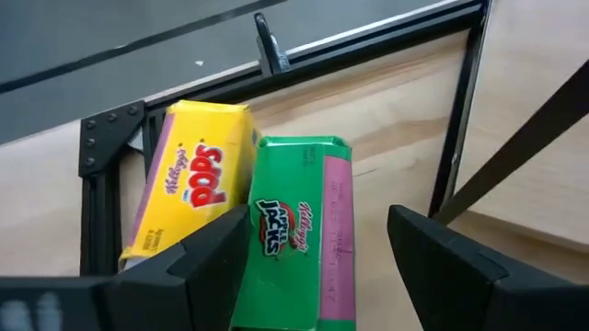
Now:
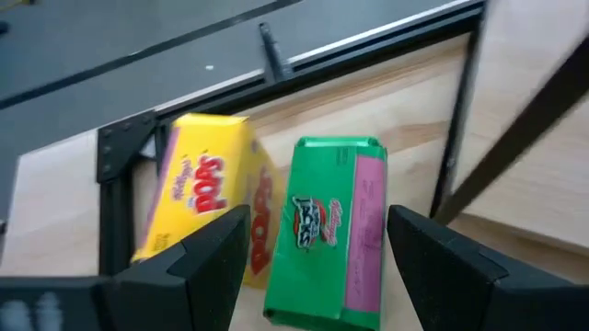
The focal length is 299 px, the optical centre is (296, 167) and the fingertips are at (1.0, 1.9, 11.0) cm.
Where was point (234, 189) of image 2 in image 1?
[233, 182]
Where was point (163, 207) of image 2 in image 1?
[155, 201]
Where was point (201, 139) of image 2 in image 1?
[197, 127]
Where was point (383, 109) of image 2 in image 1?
[382, 105]
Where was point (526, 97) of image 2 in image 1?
[535, 99]
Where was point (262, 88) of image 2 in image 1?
[258, 80]
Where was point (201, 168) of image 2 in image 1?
[197, 159]
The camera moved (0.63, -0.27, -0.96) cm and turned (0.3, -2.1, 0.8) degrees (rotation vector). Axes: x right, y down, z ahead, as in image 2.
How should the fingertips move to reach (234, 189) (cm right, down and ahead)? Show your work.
In image 1: (233, 182)
Lens distortion: small
Without the rotation = (233, 182) rotated by (-0.3, 2.1, -0.8) degrees = (245, 184)
Shift in x = 245 − 234 = 11 px
Pixels from centre = 245 − 296 = -51 px
Depth = (focal length × move right − pixels from centre × move ahead) ÷ shift = (299 × 0.63 − (-51) × (-0.96)) ÷ 11 = (188.37 − 48.96) ÷ 11 = 139.41 ÷ 11 = 12.7 cm
Right of the camera = (x − centre x) × depth ÷ focal length = (234 − 296) × 12.7 ÷ 299 = -2.6 cm
Down from the camera = (y − centre y) × depth ÷ focal length = (189 − 167) × 12.7 ÷ 299 = 0.9 cm
From the fingertips = (right, down, depth) − fingertips = (-2.6, 0.9, 12.7) − (1.0, 1.9, 11.0) = (-3.6, -1.0, 1.7) cm
Between the fingers? no
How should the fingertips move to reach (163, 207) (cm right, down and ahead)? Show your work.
In image 1: (155, 201)
Lens distortion: small
Without the rotation = (155, 201) rotated by (-0.3, 2.1, -0.8) degrees = (169, 204)
Shift in x = 169 − 163 = 6 px, too small to triangulate
Depth by eye ≈ 11.8 cm
Right of the camera = (x − centre x) × depth ÷ focal length = (163 − 296) × 11.8 ÷ 299 = -5.2 cm
Down from the camera = (y − centre y) × depth ÷ focal length = (207 − 167) × 11.8 ÷ 299 = 1.6 cm
From the fingertips = (right, down, depth) − fingertips = (-5.2, 1.6, 11.8) − (1.0, 1.9, 11.0) = (-6.2, -0.3, 0.8) cm
Between the fingers? no
